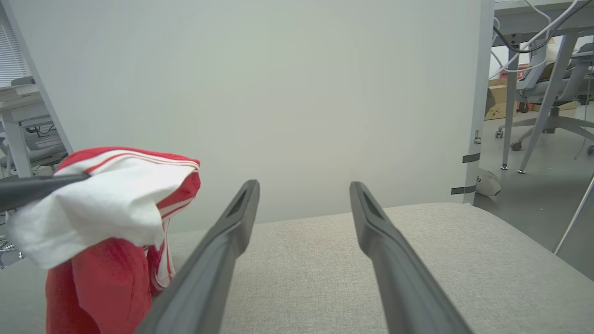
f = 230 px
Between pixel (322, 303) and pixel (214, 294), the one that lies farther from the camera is pixel (322, 303).
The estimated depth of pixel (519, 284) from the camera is 0.260 m.
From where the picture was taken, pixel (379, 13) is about 0.504 m away.
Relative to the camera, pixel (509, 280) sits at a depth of 0.267 m.
